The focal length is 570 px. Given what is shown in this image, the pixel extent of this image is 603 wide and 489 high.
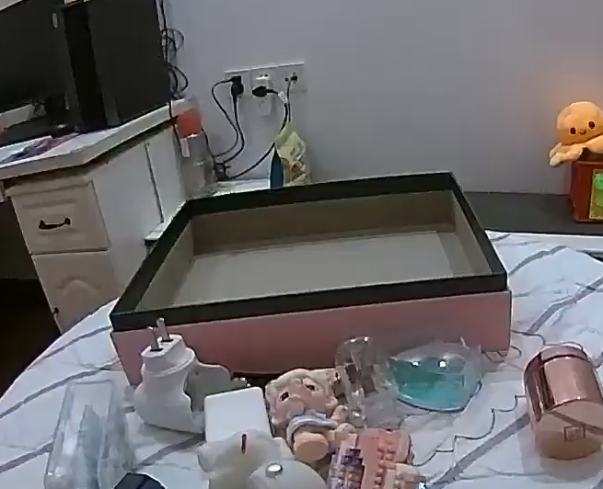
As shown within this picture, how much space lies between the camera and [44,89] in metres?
1.67

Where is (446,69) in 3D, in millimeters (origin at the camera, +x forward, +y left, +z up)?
(1442, -370, 479)

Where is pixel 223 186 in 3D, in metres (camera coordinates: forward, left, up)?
(1.716, 0.240, 0.179)

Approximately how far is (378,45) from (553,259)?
1147 mm

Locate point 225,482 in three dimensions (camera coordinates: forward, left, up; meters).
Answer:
(0.258, 0.040, -0.113)

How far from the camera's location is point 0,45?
1.66 m

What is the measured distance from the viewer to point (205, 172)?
1.67 m

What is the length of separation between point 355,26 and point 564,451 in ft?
4.58

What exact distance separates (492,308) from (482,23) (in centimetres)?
122.4

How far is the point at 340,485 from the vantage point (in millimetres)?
266

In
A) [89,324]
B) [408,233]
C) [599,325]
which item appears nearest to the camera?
[599,325]

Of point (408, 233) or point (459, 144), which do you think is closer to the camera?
point (408, 233)

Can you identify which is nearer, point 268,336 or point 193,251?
point 268,336

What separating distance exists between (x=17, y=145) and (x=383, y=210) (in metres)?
1.45

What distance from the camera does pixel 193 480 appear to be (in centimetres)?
30.6

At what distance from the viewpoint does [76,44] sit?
136.9 cm

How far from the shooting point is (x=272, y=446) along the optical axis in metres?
0.28

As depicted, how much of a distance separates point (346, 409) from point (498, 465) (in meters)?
0.09

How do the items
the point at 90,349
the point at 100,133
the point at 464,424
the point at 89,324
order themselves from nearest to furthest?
the point at 464,424 < the point at 90,349 < the point at 89,324 < the point at 100,133

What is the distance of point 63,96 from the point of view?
1.72 m

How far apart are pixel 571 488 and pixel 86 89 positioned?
148.2 cm

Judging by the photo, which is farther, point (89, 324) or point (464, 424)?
point (89, 324)

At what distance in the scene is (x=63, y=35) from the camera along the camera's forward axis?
4.463ft
